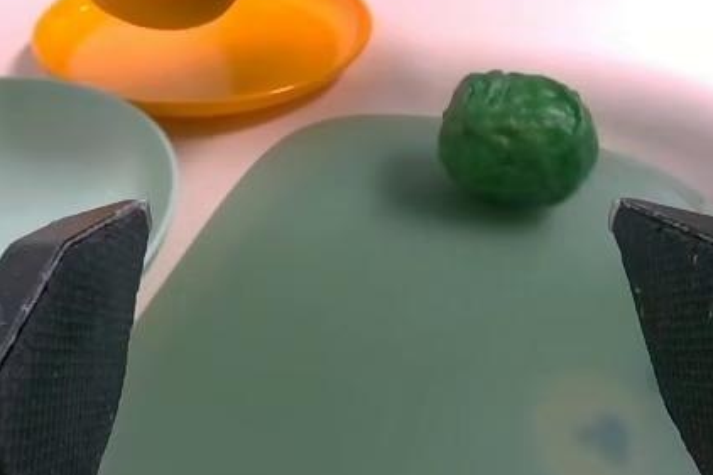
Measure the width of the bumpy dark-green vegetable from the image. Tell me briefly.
Somewhere near 6.5 cm.
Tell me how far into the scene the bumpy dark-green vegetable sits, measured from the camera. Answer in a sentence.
The camera is 25.4 cm from the bumpy dark-green vegetable.
